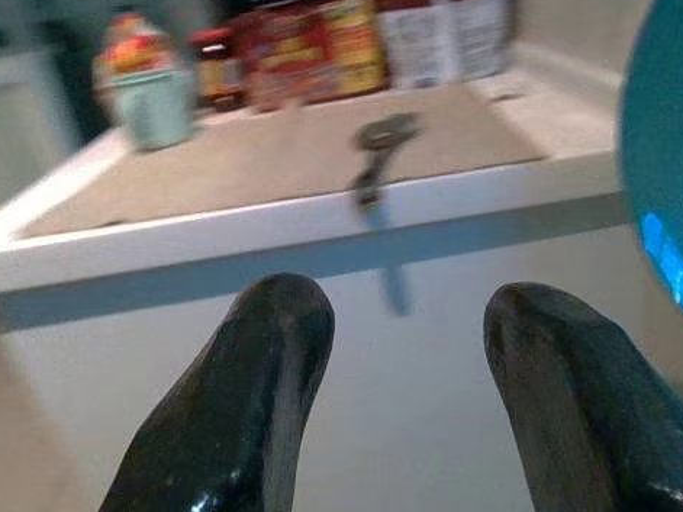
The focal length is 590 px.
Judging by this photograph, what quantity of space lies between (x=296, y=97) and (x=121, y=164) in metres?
0.24

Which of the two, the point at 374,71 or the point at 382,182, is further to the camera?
the point at 374,71

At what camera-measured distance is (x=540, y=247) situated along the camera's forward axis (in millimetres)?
447

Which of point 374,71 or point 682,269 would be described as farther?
point 374,71

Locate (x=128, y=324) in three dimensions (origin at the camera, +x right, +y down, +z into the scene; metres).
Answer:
(-0.169, 0.054, 0.474)

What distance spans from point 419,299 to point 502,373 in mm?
367

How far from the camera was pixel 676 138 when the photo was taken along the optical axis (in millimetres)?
261

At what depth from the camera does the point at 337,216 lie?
41.9 cm

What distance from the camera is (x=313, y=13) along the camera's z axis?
0.70m

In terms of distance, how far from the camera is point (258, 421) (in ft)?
0.21

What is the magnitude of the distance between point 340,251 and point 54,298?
225 millimetres

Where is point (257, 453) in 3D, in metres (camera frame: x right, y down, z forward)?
(-0.009, 0.021, 0.062)

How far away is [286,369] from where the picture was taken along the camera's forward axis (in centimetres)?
7.5

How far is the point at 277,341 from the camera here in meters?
0.08

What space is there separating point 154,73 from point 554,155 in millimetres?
451

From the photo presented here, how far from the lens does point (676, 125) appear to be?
259 millimetres

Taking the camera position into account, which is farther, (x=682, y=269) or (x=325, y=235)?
(x=325, y=235)
